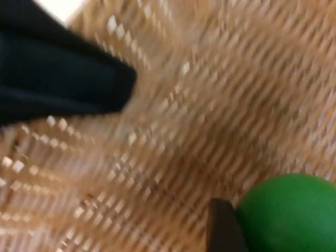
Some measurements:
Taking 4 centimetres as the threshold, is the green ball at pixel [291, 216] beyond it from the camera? yes
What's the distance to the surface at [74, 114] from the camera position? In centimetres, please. 12.4 centimetres
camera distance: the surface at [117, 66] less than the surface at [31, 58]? no
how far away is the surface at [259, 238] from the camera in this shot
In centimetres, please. 10.1 centimetres
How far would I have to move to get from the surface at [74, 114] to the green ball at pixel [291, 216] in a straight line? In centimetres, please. 8.5 centimetres
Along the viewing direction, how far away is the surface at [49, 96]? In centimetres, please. 11.1 centimetres
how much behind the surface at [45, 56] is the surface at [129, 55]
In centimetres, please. 3.7 centimetres
